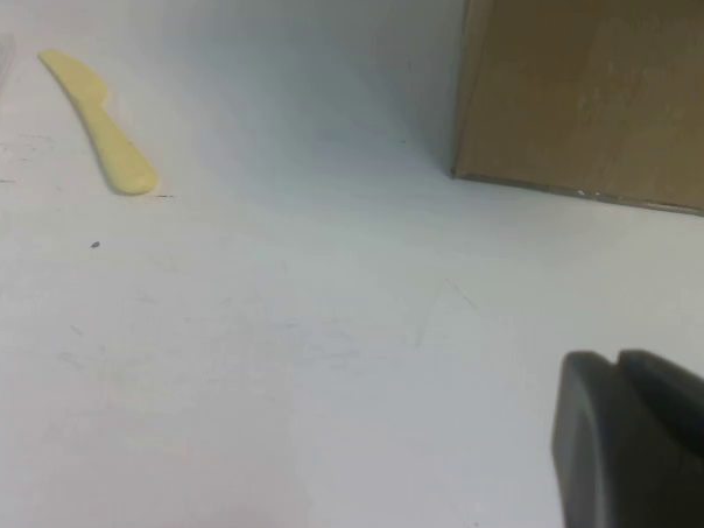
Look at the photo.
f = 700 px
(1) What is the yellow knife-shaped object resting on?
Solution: A scuffed white surface
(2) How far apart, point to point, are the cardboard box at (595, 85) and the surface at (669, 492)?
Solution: Looks like 11.4 inches.
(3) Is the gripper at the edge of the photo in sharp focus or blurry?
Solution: The gripper looks dark and blurry.
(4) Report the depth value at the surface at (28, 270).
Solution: Looks like 12.1 inches.
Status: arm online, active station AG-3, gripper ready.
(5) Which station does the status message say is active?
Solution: The active station is AG-3.
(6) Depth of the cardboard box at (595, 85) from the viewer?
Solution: The depth is 13.0 inches.
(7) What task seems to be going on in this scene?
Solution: It isn't clear, but the gripper may be about to pick something up or move it on the table.
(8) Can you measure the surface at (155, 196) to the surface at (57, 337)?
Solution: That's roughly 3.9 inches.
